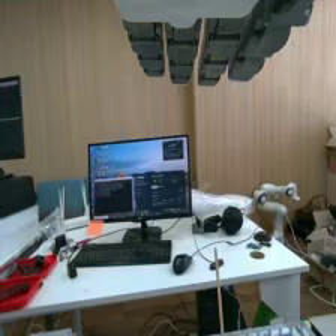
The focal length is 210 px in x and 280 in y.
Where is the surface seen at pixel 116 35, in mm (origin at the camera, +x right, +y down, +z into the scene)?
(-694, -1281, 2629)

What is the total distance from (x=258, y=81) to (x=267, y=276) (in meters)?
2.489

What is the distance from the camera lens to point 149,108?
269.8 cm

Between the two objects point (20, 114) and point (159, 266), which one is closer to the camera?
point (159, 266)

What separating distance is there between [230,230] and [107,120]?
2.107m

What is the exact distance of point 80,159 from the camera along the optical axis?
8.738 ft

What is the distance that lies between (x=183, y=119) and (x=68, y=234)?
1884 millimetres

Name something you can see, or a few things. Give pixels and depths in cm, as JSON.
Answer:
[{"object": "white desk", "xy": [120, 281], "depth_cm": 76.1}, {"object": "monitor", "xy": [140, 179], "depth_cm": 107.1}]

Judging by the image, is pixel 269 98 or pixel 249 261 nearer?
pixel 249 261

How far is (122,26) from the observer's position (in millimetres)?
2625

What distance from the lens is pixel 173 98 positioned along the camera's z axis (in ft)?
8.883

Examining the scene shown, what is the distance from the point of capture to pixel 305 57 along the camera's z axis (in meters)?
2.850

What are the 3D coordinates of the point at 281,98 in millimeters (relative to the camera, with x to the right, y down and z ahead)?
(1534, -720, 2820)

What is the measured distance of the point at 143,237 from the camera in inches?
41.66

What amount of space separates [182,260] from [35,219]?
0.964 meters

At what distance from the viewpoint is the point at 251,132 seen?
2698 mm

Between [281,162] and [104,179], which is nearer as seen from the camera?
[104,179]

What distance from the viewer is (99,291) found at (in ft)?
2.352
